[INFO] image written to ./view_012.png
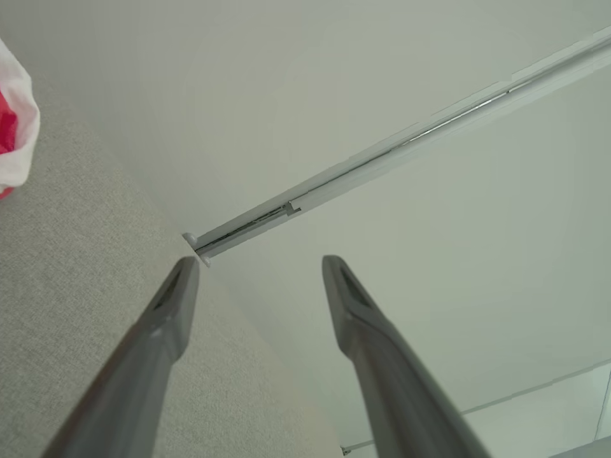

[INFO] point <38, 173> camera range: 0.21 m
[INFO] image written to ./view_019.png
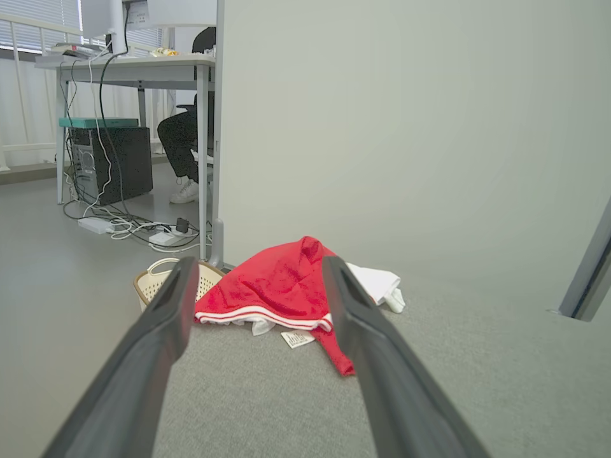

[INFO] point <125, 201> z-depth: 1.67 m
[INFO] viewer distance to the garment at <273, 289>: 0.38 m
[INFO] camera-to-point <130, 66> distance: 1.06 m
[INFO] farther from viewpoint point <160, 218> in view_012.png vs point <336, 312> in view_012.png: point <160, 218> in view_012.png
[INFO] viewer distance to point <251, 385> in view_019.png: 0.27 m
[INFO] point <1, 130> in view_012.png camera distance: 0.17 m
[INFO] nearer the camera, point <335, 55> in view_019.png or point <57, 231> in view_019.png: point <335, 55> in view_019.png
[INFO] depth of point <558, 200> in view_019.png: 0.73 m
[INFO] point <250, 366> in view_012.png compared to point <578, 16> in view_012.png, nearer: point <250, 366> in view_012.png
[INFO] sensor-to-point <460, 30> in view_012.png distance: 0.64 m
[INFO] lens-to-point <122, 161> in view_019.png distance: 1.56 m
